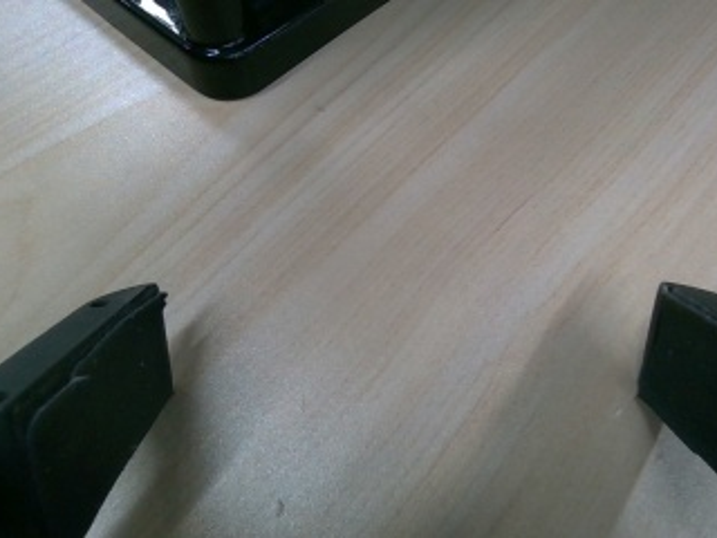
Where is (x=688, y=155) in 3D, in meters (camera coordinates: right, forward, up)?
(0.085, 0.124, 0.029)

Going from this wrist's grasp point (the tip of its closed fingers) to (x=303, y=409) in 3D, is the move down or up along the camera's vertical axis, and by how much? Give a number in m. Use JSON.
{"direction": "down", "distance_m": 0.020}

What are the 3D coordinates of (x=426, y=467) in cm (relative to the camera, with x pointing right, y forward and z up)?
(1.3, 9.0, -3.7)

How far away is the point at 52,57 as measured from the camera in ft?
0.451

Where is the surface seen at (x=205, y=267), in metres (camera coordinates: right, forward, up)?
(-0.034, 0.108, 0.000)

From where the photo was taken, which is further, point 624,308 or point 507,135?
point 507,135

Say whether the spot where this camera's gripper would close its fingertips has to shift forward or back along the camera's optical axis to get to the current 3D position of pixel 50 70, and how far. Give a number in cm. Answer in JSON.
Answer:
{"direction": "forward", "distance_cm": 2.2}

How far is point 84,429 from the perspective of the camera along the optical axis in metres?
0.062

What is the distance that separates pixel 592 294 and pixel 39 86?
15.2 cm

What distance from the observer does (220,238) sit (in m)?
0.112

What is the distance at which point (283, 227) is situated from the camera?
11.3 cm

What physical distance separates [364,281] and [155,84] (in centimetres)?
8.2

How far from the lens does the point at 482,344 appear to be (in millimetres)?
101

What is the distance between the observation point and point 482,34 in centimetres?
14.3

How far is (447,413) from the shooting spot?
0.311 feet

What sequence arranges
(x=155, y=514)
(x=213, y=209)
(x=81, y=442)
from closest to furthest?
1. (x=81, y=442)
2. (x=155, y=514)
3. (x=213, y=209)

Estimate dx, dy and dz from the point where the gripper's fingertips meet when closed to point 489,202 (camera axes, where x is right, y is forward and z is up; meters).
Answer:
(0.022, 0.003, 0.023)

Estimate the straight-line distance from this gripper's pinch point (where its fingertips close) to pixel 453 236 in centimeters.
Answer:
2.0

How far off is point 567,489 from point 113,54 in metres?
0.157

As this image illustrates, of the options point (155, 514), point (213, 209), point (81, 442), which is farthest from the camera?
point (213, 209)

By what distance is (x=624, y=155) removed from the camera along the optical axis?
12.4 centimetres

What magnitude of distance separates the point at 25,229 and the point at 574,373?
0.126 m

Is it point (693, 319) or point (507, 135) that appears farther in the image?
point (507, 135)

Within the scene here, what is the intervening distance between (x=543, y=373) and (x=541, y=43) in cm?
9.9

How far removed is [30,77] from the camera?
0.134 metres
